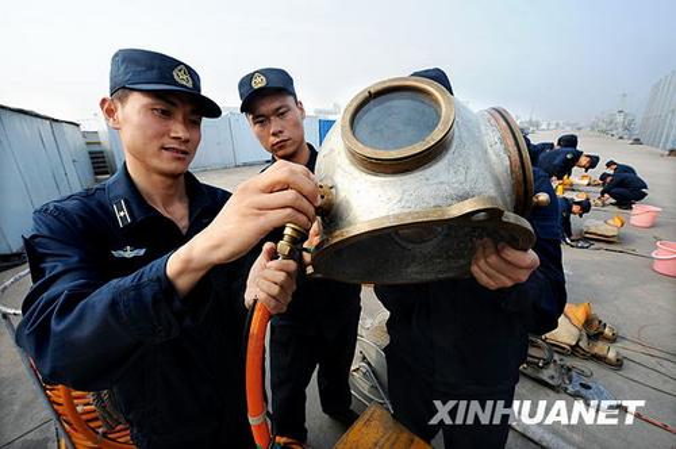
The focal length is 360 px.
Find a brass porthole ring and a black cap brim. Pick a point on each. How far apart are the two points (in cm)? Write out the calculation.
Brass porthole ring: pixel (413, 149), depth ≈ 46.6 cm
Black cap brim: pixel (202, 99), depth ≈ 77.7 cm
Offset in the image plane ≈ 42.6 cm
Depth offset = 77.7 − 46.6 = 31.1 cm
Total distance = √(offset in the image plane² + depth offset²) = √(42.6² + 31.1²) = 52.7 cm
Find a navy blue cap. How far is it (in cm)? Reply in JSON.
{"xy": [157, 76], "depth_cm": 71.9}
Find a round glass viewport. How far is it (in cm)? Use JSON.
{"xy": [395, 121], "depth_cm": 52.3}
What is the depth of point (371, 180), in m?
0.490
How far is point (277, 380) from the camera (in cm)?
113.9
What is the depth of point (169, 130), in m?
0.737
